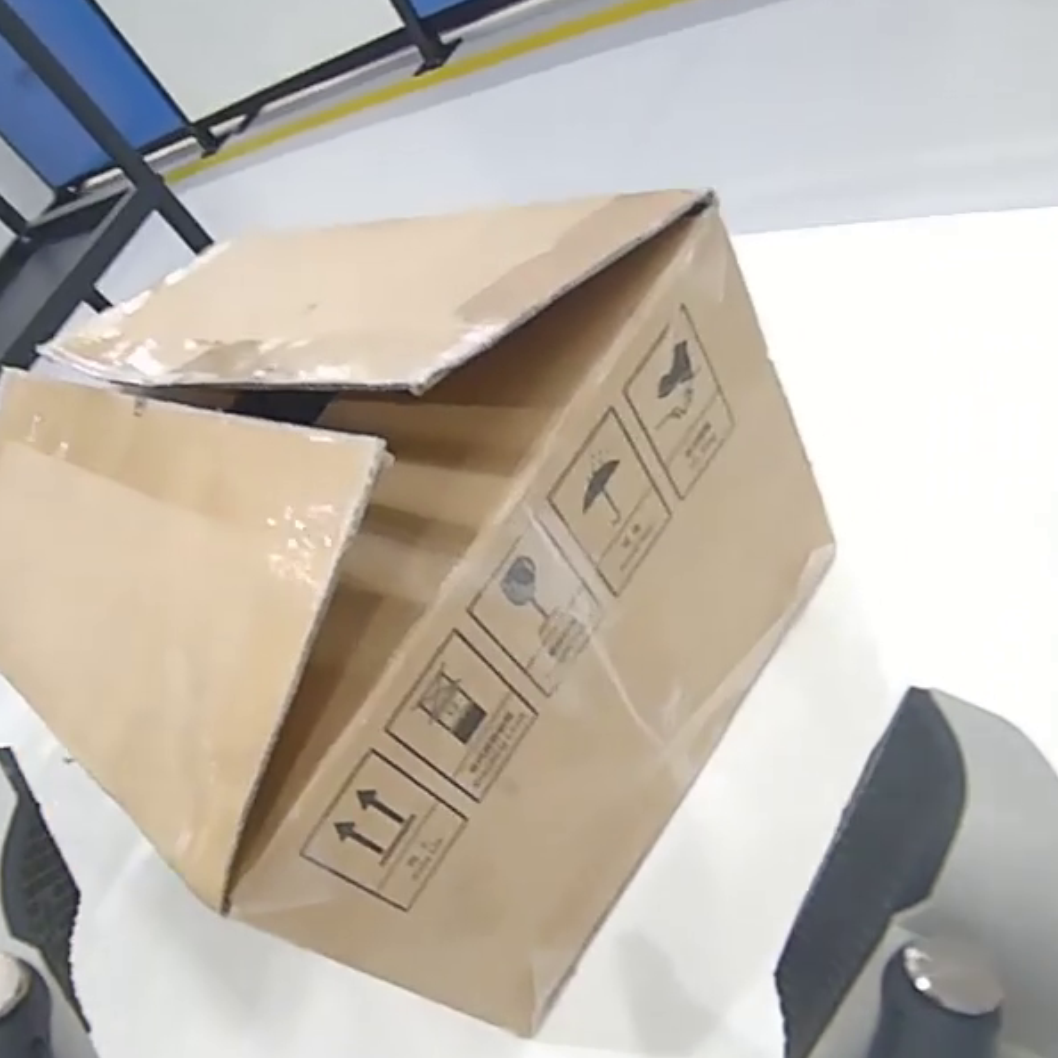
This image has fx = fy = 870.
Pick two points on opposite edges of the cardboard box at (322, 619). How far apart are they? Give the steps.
Real size ~ 22.8 cm
Opposite edges: (169, 861), (589, 201)
Size in the image = sqrt((589 - 169)**2 + (861 - 201)**2) = 782 px
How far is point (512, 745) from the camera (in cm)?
25.7
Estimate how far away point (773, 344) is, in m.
0.44
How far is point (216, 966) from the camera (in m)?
0.41
